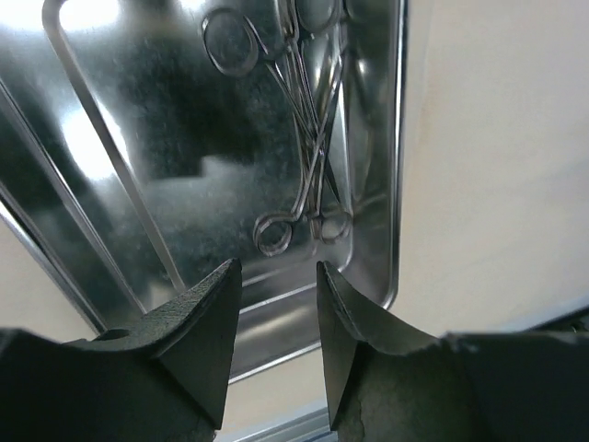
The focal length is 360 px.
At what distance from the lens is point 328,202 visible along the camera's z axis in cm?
22.3

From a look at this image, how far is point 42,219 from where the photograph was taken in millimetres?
146

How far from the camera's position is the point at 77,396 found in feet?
0.141

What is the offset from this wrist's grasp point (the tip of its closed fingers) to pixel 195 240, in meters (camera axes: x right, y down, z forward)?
(-0.050, -0.008, 0.057)

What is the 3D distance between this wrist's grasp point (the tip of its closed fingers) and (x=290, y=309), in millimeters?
110

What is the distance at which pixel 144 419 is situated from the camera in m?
0.059

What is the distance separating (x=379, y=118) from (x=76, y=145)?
5.40 inches

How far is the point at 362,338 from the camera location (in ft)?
0.231

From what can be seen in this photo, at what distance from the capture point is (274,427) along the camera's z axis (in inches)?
14.27

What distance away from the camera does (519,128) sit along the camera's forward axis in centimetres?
24.2

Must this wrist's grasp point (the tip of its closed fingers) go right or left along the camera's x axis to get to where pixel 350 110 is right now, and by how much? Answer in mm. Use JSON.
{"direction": "right", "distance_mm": 36}

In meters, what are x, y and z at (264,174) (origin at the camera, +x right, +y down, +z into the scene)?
(-0.015, -0.028, 0.198)

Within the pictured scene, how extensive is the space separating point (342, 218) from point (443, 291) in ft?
0.498

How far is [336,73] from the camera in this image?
17.9 centimetres

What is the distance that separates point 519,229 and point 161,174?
295 mm

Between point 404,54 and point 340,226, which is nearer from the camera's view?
point 404,54

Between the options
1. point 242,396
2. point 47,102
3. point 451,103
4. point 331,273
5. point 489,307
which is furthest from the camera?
point 489,307

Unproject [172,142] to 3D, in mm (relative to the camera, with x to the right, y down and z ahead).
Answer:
(-57, -39, 172)

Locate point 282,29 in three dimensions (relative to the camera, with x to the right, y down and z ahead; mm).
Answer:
(-5, -87, 160)

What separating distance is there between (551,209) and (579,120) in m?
0.083

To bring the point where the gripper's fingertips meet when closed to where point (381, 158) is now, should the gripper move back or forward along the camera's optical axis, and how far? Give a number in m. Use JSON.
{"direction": "forward", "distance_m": 0.029}

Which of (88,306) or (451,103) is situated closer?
(88,306)

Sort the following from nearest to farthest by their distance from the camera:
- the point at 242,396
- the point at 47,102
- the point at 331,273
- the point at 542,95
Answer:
the point at 331,273 < the point at 47,102 < the point at 542,95 < the point at 242,396

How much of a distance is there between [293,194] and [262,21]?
0.298 ft

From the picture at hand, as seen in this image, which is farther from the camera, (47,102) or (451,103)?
(451,103)

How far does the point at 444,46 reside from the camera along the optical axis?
19.0 cm

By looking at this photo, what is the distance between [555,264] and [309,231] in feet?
0.977
